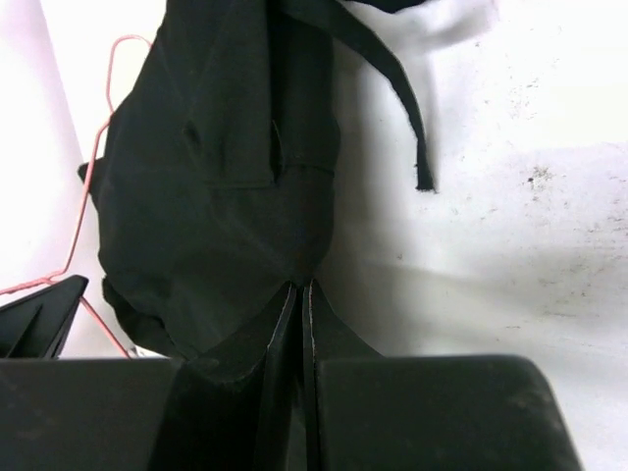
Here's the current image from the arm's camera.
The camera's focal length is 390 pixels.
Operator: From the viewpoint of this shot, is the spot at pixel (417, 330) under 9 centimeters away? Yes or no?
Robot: No.
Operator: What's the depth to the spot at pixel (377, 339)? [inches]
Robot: 8.2 inches.
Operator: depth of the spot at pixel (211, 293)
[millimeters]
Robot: 233 millimeters.
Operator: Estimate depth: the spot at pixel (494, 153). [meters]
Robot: 0.138 meters.
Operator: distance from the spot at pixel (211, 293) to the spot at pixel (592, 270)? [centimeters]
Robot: 18.9 centimeters.
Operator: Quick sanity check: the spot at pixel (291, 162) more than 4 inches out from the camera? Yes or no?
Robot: Yes.
